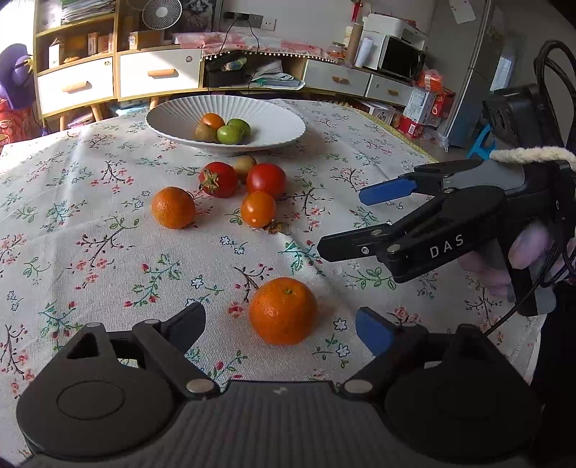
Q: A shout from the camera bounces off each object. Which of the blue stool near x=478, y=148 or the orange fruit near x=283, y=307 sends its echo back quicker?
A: The orange fruit.
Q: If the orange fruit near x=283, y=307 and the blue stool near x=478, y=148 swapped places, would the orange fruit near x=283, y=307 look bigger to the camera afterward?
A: No.
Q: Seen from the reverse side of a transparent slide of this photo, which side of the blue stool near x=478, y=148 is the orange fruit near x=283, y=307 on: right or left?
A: Right.
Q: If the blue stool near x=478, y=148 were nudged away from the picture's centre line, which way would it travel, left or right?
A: Right.
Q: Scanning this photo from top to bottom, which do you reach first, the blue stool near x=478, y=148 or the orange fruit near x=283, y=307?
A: The blue stool.
